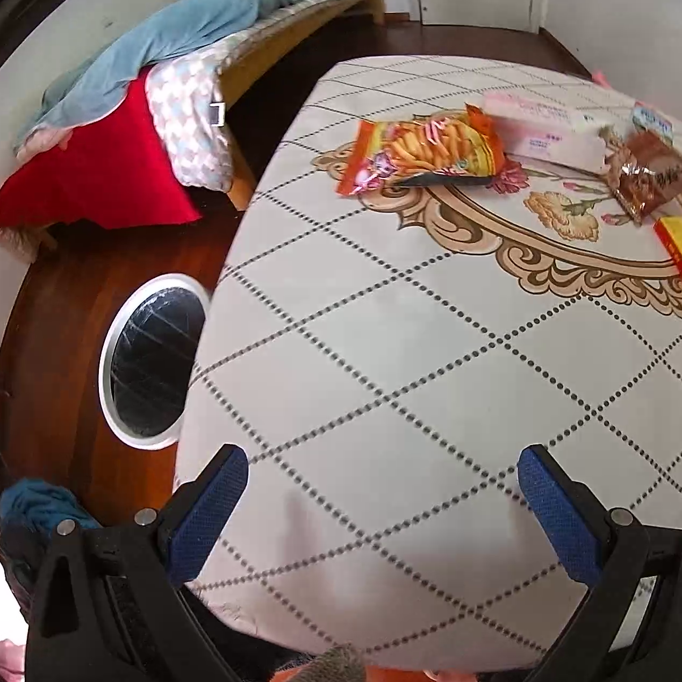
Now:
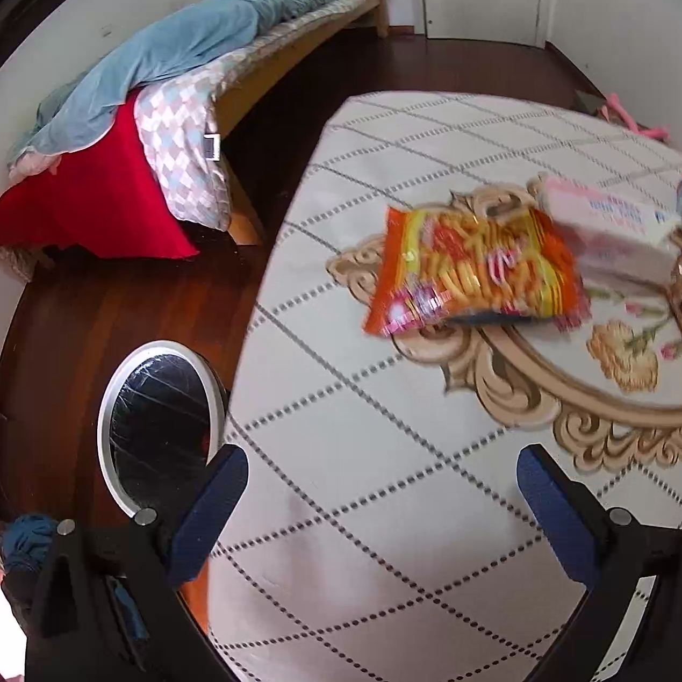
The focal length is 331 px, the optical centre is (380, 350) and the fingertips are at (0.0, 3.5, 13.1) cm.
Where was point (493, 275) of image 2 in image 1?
[429, 137]
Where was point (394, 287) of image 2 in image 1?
[361, 162]
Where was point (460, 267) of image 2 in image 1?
[406, 136]
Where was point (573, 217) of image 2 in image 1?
[503, 112]
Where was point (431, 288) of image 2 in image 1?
[385, 153]
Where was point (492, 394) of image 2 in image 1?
[440, 230]
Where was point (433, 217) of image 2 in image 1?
[394, 123]
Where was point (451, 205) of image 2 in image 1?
[412, 121]
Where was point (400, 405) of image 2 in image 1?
[363, 238]
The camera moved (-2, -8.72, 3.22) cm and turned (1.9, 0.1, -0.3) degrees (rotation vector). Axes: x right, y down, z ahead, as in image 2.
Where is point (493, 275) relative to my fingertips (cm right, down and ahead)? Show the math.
Match in image 1: (429, 137)
Lens distortion: too large to triangulate
Depth by eye ≈ 14.2 cm
Right of the camera ≈ 5.2 cm
Down from the camera ≈ -3.4 cm
Offset = (right, down, depth) − fingertips = (5.2, -3.4, 14.2) − (0.0, 3.5, 13.1) = (5.2, -6.9, 1.1) cm
Would closing now pinch that exact spot? no
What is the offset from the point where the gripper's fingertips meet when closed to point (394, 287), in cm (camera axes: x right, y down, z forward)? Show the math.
Match in image 1: (361, 162)
Lens distortion: too large to triangulate
Depth by eye ≈ 17.0 cm
Right of the camera = (x − centre x) × depth / focal length = (394 − 380) × 17.0 / 331 = 0.7 cm
Down from the camera = (y − centre y) × depth / focal length = (287 − 350) × 17.0 / 331 = -3.2 cm
Offset = (right, down, depth) − fingertips = (0.7, -3.2, 17.0) − (0.0, 3.5, 13.1) = (0.7, -6.7, 3.9) cm
Would closing now pinch that exact spot? no
